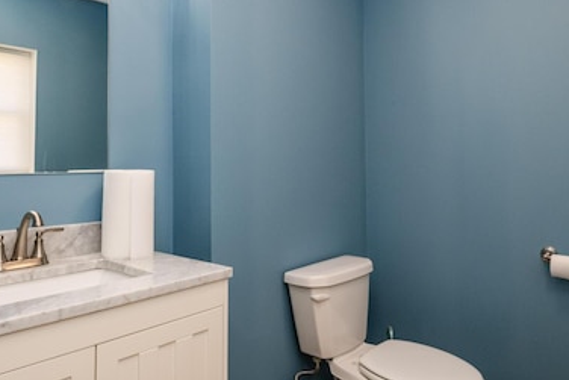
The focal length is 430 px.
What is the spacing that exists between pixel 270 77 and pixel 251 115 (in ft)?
0.66

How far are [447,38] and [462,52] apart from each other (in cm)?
11

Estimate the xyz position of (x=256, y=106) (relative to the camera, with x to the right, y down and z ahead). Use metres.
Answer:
(-0.11, -0.35, 1.75)

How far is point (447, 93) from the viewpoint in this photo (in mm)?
2032

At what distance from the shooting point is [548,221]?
5.86 feet

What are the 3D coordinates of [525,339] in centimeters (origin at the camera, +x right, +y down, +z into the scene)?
(105, 64, 188)

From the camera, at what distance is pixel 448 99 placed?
6.66 feet

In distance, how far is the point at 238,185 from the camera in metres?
1.70

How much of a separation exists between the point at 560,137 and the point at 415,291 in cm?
101

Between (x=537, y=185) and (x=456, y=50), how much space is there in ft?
2.38

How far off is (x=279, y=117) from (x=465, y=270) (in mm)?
1136

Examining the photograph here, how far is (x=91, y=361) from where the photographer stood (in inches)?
41.5

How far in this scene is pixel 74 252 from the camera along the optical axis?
5.01 feet

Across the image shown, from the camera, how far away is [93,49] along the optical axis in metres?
1.54

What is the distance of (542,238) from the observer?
1.80 m

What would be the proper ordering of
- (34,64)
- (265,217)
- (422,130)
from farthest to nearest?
(422,130), (265,217), (34,64)

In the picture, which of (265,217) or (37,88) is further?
(265,217)

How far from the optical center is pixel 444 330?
2127mm

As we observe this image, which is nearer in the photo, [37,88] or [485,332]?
[37,88]

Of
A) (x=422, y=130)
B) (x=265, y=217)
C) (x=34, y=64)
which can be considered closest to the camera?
(x=34, y=64)

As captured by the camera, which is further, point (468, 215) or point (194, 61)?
point (468, 215)

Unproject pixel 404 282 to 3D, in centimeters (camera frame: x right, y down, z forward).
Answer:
(63, 47, 226)

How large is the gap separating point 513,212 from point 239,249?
1.21 meters
